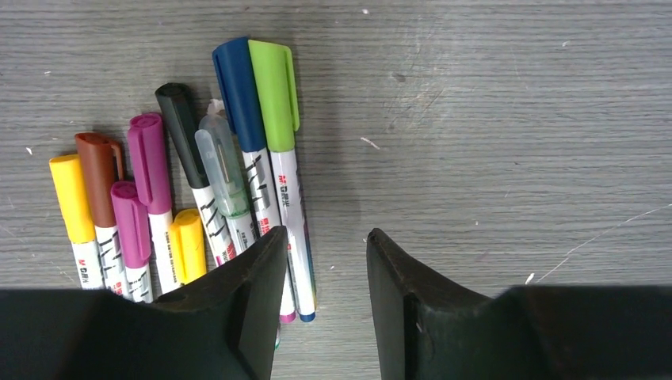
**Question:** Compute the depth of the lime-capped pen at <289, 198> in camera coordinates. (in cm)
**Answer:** The camera is 15 cm from the lime-capped pen at <289, 198>.

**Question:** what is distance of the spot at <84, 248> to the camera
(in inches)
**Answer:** 6 in or so.

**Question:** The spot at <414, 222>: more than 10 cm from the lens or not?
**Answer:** yes

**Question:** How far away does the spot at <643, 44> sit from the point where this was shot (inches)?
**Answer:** About 5 in.

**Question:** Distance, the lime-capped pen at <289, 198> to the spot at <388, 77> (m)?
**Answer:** I get 0.06 m.

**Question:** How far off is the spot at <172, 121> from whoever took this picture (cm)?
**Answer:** It's 13 cm away.

